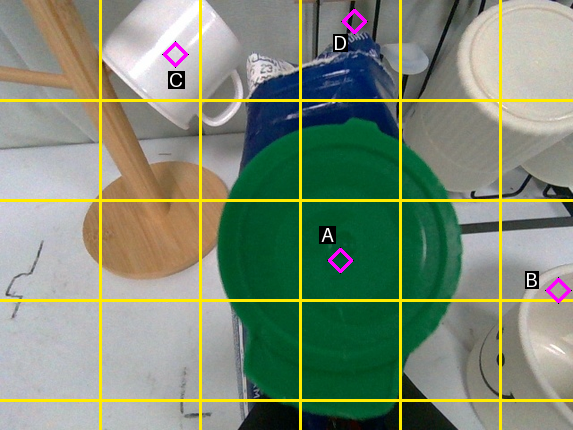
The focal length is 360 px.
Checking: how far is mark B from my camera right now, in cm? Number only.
19.0
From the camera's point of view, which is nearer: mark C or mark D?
mark C
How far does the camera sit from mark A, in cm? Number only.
5.7
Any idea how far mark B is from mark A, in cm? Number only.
19.3
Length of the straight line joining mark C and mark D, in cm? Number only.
13.8
